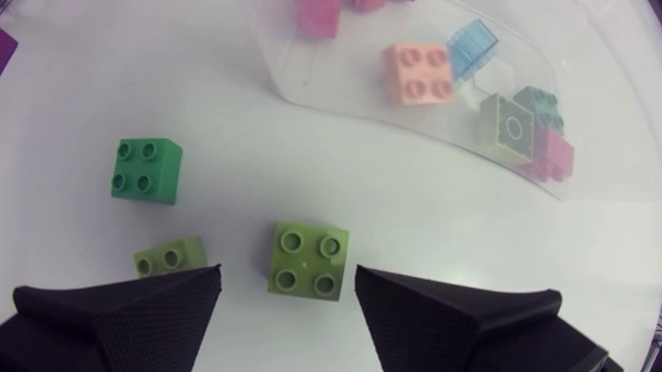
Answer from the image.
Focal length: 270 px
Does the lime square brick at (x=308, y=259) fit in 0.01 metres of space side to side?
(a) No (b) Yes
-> (a) No
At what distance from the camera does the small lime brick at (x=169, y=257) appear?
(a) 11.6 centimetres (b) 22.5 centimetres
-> (a) 11.6 centimetres
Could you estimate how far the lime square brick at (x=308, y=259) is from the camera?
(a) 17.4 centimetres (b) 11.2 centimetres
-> (b) 11.2 centimetres
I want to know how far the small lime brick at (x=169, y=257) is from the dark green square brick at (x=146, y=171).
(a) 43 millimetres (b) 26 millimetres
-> (a) 43 millimetres
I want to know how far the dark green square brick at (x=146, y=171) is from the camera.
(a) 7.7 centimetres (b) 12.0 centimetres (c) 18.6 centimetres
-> (b) 12.0 centimetres
